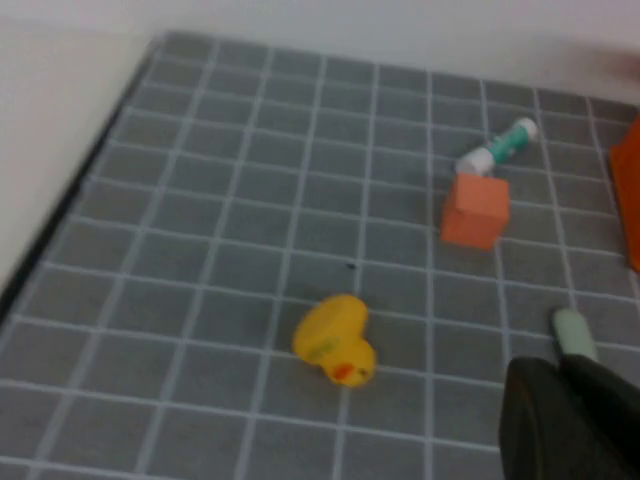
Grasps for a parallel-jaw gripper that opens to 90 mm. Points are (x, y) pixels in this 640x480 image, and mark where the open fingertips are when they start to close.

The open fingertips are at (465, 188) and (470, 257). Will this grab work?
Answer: Yes

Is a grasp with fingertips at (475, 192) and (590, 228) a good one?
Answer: No

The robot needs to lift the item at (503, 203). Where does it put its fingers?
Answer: [[427, 212], [510, 229]]

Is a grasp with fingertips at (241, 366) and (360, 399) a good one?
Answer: No

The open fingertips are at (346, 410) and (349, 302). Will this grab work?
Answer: Yes

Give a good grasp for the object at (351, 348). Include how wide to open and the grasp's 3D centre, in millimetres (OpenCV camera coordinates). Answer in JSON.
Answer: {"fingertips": [[277, 335], [391, 368]], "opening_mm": 69, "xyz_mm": [11, 60, 352]}

